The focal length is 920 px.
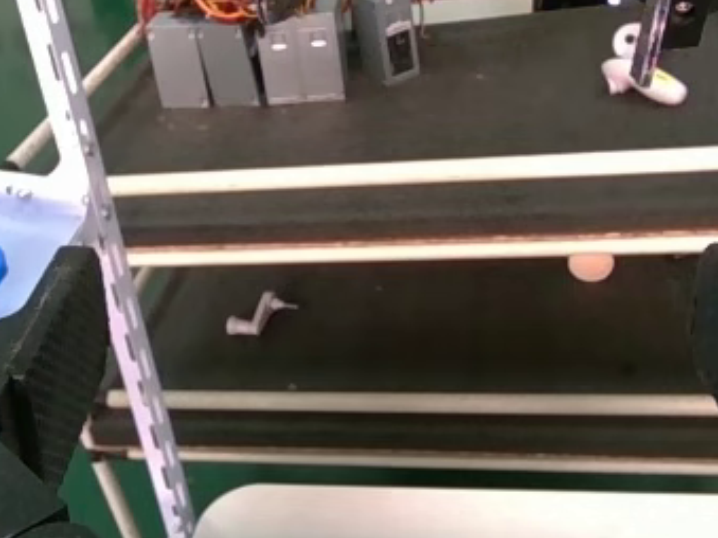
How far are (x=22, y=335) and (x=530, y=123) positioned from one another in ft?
4.11

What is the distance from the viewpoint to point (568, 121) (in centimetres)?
131.4

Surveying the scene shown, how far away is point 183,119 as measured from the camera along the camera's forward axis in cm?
140.6

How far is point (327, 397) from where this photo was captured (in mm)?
1405

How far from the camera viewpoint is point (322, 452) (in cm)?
136.6

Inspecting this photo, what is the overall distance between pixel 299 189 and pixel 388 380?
391mm

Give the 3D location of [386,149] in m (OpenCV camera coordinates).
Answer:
(0.038, -0.169, 1.294)

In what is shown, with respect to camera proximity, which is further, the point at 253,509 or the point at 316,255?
the point at 316,255

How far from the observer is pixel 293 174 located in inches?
44.95

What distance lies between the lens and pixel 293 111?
1398mm

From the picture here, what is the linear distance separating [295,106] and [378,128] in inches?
5.98

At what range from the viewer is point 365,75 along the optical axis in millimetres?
1501

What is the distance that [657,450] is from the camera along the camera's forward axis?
4.353ft

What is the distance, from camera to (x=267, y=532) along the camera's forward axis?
77.3cm

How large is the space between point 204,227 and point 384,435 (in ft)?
1.36

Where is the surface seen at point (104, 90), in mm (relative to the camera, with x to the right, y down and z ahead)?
(-430, -304, 1540)

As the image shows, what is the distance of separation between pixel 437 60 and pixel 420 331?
0.45 m

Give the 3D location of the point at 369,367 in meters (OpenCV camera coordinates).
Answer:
(0.016, 0.153, 1.457)

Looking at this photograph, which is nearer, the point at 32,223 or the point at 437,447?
the point at 32,223

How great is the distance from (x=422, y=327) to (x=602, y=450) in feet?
1.16

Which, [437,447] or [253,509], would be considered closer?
[253,509]
